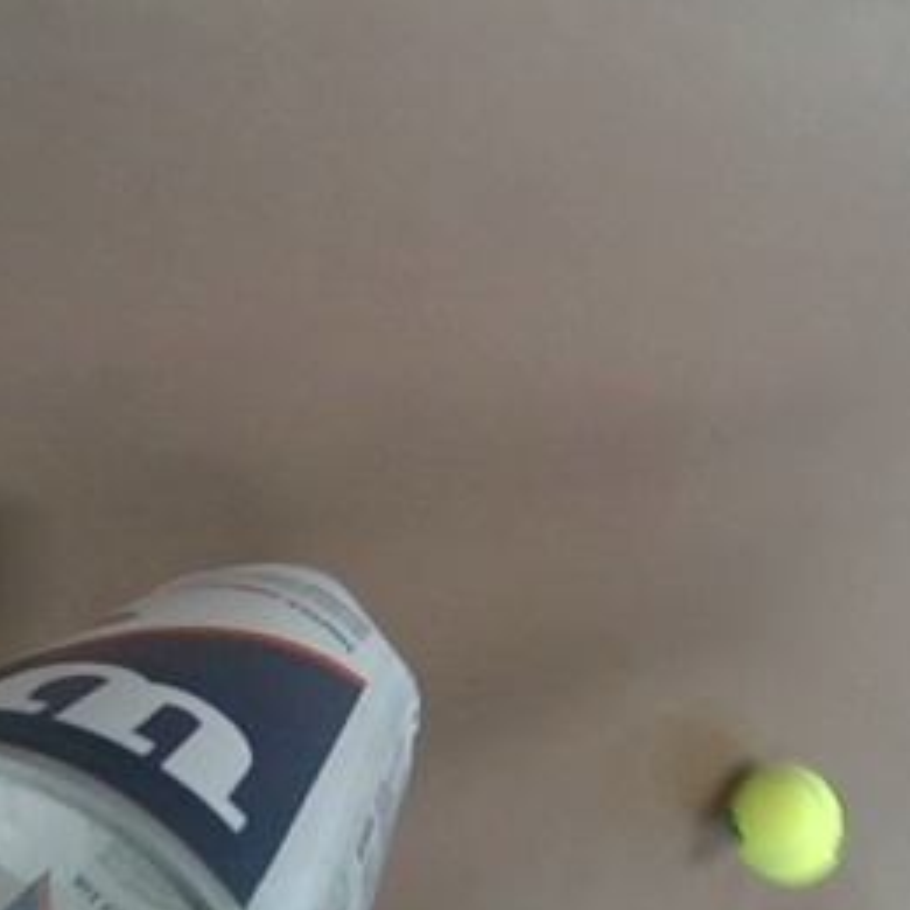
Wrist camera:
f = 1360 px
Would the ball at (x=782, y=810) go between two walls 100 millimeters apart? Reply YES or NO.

YES

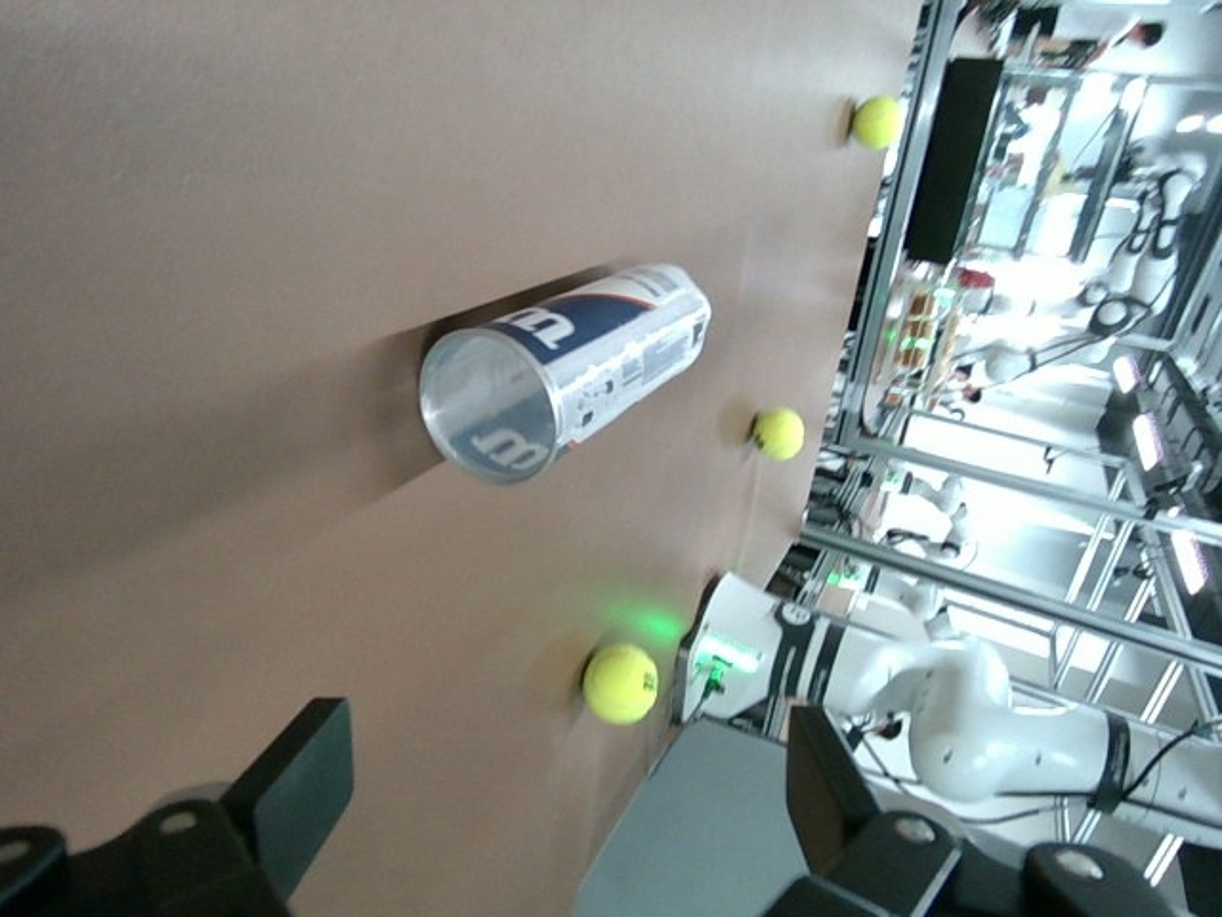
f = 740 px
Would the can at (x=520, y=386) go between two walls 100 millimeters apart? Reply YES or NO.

YES

